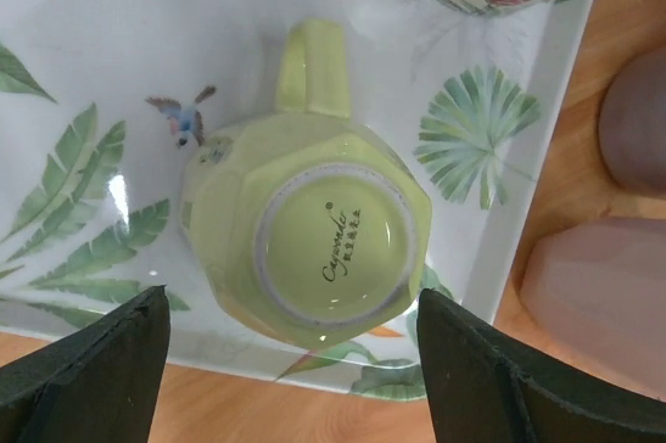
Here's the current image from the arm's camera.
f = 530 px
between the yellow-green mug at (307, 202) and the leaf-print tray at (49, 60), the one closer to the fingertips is the yellow-green mug.
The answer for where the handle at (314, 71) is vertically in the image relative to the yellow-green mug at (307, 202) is up.
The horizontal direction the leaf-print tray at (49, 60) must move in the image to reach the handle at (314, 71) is right.
